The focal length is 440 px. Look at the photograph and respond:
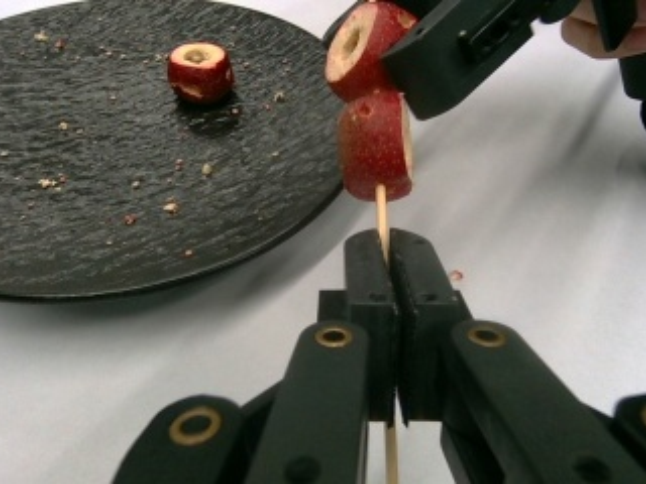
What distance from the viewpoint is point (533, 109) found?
25.3cm

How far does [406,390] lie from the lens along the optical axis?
0.259 feet

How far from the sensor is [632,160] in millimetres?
227

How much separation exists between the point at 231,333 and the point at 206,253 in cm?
3.0

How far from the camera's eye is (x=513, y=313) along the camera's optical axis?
6.49 inches

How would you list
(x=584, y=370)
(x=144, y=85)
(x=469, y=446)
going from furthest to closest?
(x=144, y=85), (x=584, y=370), (x=469, y=446)

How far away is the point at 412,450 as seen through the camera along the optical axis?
0.128 meters

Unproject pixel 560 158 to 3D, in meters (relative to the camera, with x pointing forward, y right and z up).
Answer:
(0.226, 0.126, 0.044)

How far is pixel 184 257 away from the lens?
150 mm

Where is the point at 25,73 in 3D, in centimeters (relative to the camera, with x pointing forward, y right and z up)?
(22.1, -14.7, 8.3)

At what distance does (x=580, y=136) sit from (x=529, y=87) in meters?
0.050

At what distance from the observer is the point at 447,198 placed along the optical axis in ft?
0.665

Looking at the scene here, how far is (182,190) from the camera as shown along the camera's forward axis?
18.2cm

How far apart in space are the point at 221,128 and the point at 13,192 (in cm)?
8.8

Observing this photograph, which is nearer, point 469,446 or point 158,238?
point 469,446

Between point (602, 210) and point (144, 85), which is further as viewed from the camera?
point (144, 85)

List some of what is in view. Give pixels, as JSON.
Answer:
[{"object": "wooden skewer", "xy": [380, 214]}]
